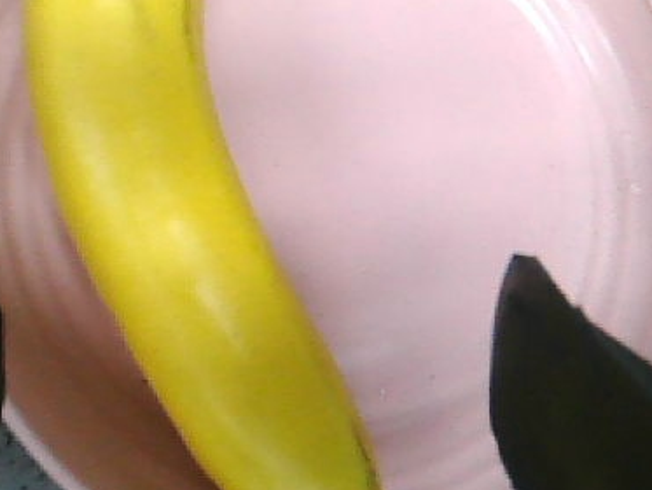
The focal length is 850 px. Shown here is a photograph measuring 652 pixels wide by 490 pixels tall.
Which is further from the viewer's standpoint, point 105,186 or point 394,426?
point 394,426

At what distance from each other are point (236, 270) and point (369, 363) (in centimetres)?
6.6

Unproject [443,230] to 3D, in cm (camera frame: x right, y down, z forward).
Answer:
(3.1, -0.4, 23.4)

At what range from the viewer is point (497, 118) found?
0.243 meters

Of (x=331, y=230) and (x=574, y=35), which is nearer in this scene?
(x=331, y=230)

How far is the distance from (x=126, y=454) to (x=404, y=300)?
0.263 ft

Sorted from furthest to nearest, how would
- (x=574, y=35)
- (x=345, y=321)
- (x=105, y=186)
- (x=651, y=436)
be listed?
(x=574, y=35) → (x=345, y=321) → (x=105, y=186) → (x=651, y=436)

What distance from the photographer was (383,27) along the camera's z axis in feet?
0.772

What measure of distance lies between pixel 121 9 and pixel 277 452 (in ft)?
0.302

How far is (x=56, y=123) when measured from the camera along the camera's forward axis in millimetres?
163

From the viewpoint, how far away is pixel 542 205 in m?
0.243

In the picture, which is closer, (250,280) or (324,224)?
(250,280)

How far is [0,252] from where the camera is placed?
183mm

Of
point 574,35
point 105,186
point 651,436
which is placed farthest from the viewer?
point 574,35

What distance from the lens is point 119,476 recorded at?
0.609 feet

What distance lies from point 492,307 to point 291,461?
8.4cm

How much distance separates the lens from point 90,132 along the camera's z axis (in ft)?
0.531

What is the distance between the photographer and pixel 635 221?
244mm

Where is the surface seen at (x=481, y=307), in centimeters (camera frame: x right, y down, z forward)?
(4.1, 1.6, 23.4)

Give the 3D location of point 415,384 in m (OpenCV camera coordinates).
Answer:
(0.022, 0.035, 0.226)

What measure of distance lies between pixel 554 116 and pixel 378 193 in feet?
0.194

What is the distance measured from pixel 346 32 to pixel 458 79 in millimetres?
35

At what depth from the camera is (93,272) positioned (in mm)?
169
